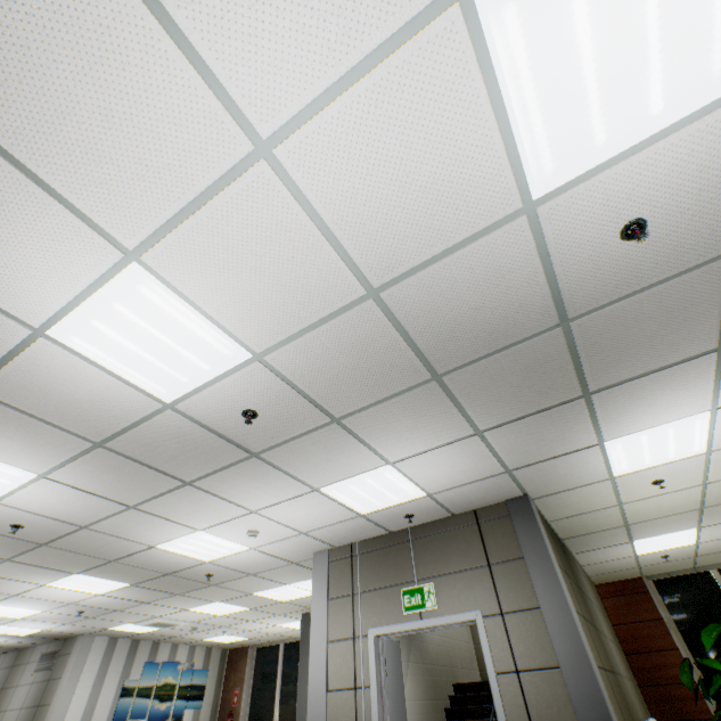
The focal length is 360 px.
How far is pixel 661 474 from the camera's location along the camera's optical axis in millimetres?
4458

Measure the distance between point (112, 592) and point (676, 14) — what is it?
10087 mm

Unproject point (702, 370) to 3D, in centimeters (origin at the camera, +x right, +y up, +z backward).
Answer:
(288, -9, -306)

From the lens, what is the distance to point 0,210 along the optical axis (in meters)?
1.86

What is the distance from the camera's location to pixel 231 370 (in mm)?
2810

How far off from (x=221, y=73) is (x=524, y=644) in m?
5.35

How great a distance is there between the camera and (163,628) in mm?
9432

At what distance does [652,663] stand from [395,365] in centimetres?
947

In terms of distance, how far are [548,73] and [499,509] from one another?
4.64 meters

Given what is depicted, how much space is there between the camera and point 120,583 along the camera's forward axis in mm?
6638

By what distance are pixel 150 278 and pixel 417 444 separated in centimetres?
272

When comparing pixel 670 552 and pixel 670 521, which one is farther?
pixel 670 552

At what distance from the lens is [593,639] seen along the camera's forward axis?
15.0ft

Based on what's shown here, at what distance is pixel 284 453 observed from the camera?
3696mm

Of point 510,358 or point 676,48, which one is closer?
point 676,48

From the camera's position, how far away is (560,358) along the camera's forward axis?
2.86m

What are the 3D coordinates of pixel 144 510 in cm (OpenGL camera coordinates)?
(-267, -186, -453)

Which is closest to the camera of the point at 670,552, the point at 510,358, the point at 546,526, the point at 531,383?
the point at 510,358

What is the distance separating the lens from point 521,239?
6.94ft

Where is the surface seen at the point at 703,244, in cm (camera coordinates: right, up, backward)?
(207, 70, -219)

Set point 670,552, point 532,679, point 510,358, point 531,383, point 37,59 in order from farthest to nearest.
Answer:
point 670,552
point 532,679
point 531,383
point 510,358
point 37,59

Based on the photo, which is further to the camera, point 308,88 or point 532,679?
point 532,679

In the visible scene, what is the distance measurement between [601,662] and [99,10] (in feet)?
22.6
